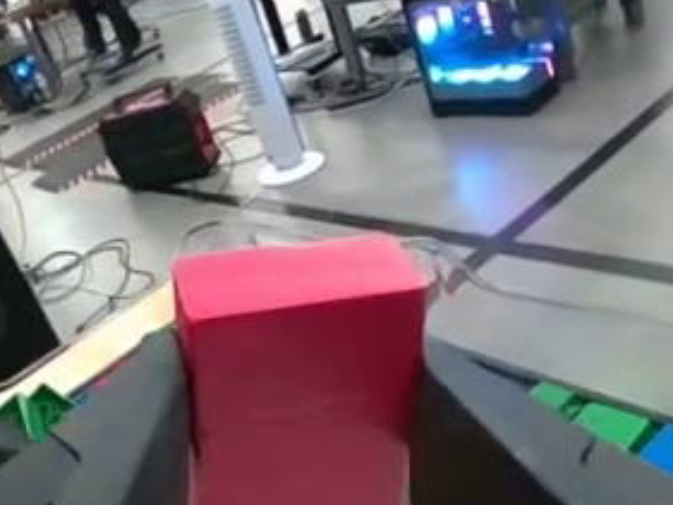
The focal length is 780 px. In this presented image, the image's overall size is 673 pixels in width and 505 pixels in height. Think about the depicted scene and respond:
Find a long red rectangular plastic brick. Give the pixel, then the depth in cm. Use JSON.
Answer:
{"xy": [295, 420], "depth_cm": 9.9}

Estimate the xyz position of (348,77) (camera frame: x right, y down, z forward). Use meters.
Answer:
(0.046, -0.964, 4.292)

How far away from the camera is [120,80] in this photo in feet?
17.685

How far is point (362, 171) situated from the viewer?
3263mm

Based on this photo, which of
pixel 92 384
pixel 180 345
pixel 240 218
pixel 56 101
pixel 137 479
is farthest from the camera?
pixel 56 101

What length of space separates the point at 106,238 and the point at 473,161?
5.390ft

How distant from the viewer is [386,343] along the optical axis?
0.098 metres

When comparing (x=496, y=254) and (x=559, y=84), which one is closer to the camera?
(x=496, y=254)

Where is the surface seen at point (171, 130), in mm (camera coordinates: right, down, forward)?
(-808, -592, 3647)

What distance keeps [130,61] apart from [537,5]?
3328 mm

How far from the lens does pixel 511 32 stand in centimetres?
326.4

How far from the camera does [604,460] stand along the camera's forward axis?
72 mm

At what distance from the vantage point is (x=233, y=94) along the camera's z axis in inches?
176.28

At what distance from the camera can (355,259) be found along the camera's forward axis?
101 millimetres

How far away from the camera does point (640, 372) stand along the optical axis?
1.530ft

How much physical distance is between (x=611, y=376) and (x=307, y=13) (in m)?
4.671

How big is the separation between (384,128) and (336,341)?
3591 millimetres

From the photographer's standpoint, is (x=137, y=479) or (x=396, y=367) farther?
(x=396, y=367)
